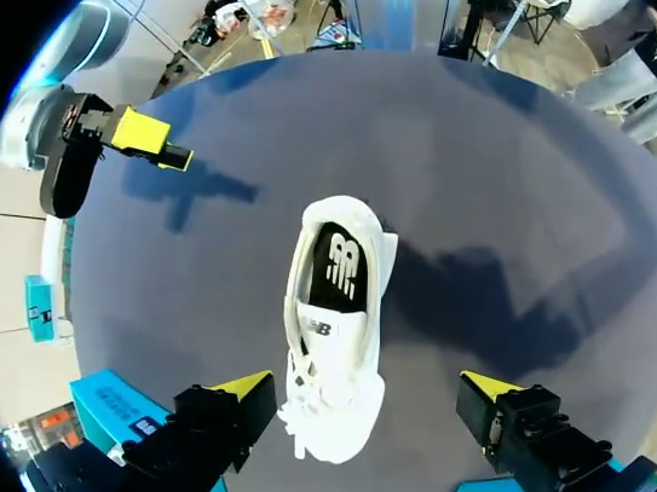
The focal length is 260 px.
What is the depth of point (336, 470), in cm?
29.3
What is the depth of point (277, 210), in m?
0.291
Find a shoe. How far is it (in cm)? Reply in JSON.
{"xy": [344, 252], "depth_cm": 24.4}
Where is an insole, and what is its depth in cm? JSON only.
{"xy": [339, 278], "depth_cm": 24.7}
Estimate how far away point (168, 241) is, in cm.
30.8
